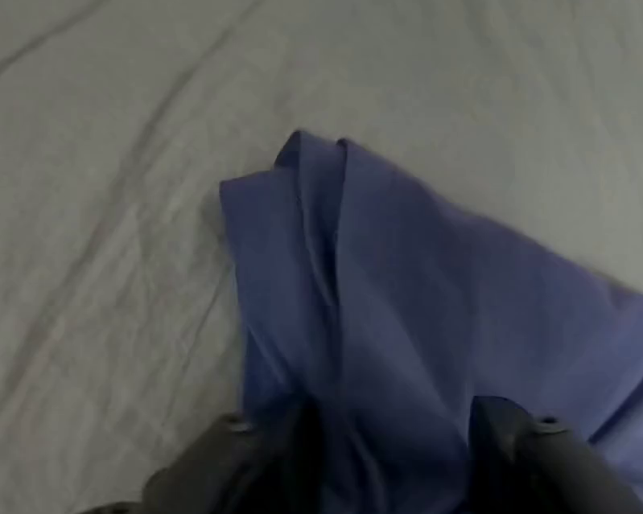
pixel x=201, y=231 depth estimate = 109 millimetres
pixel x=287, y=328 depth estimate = 110 millimetres
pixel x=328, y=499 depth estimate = 106 millimetres
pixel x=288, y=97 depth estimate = 128 millimetres
